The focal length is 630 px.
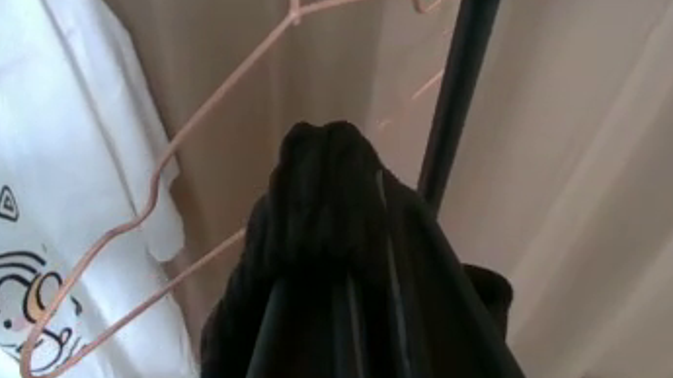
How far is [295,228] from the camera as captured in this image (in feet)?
0.33

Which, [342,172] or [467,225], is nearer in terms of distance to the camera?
[342,172]

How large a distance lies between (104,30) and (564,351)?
3.252 feet

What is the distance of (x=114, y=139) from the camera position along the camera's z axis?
58.7 cm

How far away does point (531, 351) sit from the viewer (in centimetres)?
118.2

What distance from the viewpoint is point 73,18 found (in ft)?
1.63

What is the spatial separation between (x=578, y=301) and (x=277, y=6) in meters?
0.70

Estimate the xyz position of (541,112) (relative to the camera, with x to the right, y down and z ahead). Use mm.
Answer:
(227, -84, 716)

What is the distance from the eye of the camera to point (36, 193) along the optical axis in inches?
22.16

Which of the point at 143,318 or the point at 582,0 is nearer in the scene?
the point at 582,0

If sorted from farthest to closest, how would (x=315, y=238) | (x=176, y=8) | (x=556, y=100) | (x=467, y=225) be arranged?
(x=467, y=225) → (x=556, y=100) → (x=176, y=8) → (x=315, y=238)

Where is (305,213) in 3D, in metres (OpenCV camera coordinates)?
(-0.005, 0.004, 0.101)

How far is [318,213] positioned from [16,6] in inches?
17.78

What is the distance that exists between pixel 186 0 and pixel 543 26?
1.113 feet

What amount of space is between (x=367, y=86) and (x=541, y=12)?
178 millimetres

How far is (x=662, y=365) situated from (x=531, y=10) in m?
0.85

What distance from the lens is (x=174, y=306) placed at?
85.2 cm

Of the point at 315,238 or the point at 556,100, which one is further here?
the point at 556,100

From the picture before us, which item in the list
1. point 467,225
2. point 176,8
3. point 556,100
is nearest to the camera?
point 176,8

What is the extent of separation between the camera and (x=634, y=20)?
60.5cm

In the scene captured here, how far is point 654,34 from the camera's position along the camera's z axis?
615 millimetres

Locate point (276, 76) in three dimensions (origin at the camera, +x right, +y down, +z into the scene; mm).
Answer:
(-67, -125, 721)

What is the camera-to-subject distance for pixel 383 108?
65.5cm
